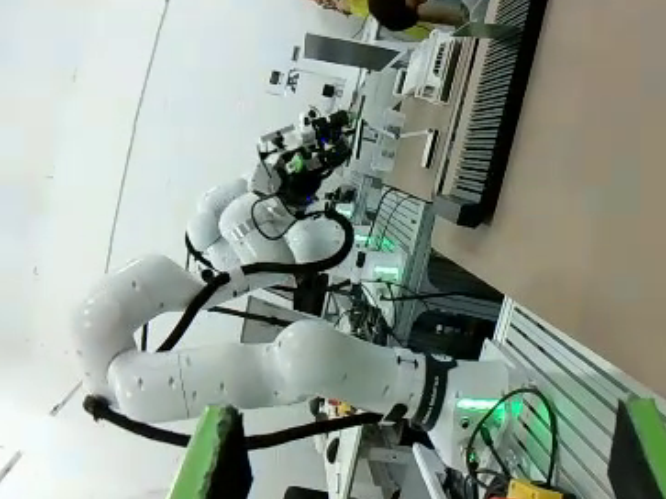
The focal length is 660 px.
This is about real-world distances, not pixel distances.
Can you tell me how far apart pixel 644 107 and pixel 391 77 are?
2.904m

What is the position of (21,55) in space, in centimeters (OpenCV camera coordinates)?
(-264.6, -157.9, 496.4)

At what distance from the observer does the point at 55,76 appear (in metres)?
5.038

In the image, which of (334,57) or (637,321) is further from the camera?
(334,57)

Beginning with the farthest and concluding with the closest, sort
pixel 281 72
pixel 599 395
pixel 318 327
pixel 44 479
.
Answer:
pixel 281 72
pixel 44 479
pixel 318 327
pixel 599 395

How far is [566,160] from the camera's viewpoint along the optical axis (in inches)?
27.06

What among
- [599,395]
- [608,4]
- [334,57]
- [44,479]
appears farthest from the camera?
[44,479]

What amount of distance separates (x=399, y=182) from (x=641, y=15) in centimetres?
198.9

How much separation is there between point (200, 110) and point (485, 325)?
3.613 metres

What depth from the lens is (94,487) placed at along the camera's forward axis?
3.785m

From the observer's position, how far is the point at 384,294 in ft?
7.136

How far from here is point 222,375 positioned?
39.24 inches

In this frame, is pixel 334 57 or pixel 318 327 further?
pixel 334 57

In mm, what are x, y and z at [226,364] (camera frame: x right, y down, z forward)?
(-166, 176, 1003)

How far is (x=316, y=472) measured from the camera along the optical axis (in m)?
4.477

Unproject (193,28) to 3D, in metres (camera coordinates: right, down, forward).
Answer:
(-1.167, -1.785, 5.120)

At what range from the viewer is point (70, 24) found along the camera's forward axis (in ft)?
16.308

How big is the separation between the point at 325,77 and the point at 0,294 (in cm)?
337.0

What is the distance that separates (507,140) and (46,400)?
4.774m

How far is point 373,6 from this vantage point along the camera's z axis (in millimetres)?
2613

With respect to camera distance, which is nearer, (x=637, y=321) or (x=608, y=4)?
(x=637, y=321)

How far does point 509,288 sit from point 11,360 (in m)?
5.390

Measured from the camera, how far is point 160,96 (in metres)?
5.202
